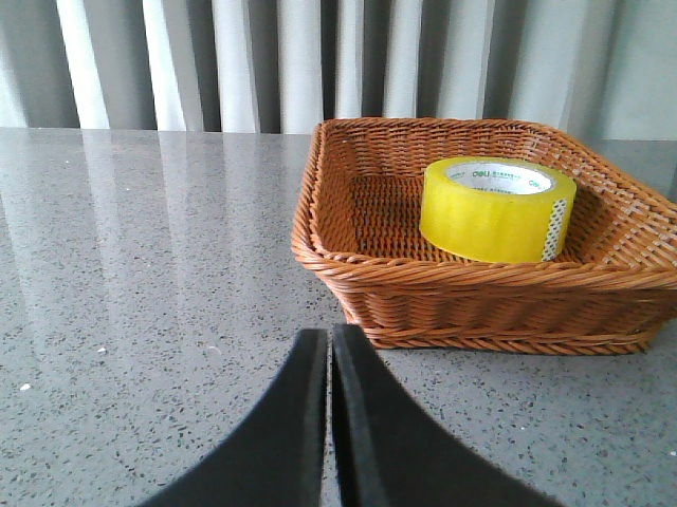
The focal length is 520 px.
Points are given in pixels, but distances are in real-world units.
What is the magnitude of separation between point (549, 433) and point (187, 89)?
2.108 feet

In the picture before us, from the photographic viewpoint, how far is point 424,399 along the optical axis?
27.6cm

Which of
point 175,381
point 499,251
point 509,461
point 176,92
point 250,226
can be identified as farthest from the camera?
point 176,92

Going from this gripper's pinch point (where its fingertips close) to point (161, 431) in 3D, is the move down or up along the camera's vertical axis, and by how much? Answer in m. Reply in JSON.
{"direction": "down", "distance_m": 0.064}

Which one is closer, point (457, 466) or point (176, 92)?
point (457, 466)

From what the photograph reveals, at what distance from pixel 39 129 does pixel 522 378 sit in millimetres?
730

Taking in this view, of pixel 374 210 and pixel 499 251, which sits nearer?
pixel 499 251

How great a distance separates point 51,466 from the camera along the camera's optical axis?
236 millimetres

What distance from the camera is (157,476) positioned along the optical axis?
0.233 m

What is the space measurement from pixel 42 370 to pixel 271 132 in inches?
21.13

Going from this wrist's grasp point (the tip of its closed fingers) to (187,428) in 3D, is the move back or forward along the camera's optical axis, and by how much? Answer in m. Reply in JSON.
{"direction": "forward", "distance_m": 0.142}

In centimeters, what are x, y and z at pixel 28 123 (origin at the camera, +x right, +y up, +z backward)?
(-44.2, 15.6, -74.9)

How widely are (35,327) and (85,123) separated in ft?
1.663

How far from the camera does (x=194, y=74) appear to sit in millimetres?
732

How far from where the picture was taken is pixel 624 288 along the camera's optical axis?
0.258 m

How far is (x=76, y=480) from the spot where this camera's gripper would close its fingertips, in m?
0.178

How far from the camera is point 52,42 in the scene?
72.9cm

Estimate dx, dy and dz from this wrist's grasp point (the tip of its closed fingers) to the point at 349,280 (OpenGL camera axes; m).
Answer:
(0.006, 0.008, -0.152)

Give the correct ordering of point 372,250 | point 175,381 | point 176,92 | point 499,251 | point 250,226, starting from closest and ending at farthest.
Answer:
point 175,381, point 499,251, point 372,250, point 250,226, point 176,92

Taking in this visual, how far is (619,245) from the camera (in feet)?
1.217

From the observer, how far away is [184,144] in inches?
27.61

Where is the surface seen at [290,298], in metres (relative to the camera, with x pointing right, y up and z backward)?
(-0.034, -0.046, -0.364)

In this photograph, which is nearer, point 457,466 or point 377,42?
point 457,466

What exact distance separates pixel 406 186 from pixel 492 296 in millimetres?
284

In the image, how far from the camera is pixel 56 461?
0.784ft

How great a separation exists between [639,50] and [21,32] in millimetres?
840

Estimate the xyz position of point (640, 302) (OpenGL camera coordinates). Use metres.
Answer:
(0.157, -0.037, -0.274)
